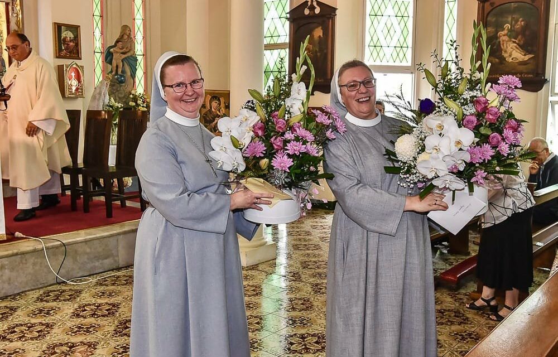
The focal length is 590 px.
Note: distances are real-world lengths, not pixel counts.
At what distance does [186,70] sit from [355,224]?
1183 millimetres

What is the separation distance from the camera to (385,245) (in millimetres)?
3035

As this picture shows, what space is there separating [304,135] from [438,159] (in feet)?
1.99

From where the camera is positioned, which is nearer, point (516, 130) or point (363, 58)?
point (516, 130)

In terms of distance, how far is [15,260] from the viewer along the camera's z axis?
18.2 ft

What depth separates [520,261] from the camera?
5086 mm

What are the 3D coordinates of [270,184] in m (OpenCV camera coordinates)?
(-0.04, 0.03, 2.75)

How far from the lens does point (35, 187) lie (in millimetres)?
6664

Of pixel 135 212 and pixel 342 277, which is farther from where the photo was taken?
pixel 135 212

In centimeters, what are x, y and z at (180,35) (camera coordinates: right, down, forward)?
(-225, -327, 1355)

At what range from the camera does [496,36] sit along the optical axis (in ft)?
32.2

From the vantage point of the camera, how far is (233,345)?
2996 mm

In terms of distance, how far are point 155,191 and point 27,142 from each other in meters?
4.63

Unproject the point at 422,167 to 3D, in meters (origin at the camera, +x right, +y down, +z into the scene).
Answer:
(0.65, -0.05, 2.69)

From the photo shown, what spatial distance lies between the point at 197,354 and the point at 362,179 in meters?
1.19

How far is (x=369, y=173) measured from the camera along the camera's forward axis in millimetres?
3064

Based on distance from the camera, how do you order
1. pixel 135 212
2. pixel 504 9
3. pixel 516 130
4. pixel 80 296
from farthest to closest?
pixel 504 9 → pixel 135 212 → pixel 80 296 → pixel 516 130

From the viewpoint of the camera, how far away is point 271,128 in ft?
8.97

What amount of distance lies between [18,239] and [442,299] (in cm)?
417

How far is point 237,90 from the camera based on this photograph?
705cm

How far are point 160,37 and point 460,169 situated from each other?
12.2 meters

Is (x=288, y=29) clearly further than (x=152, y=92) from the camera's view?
Yes

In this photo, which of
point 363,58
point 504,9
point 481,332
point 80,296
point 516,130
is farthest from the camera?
point 363,58
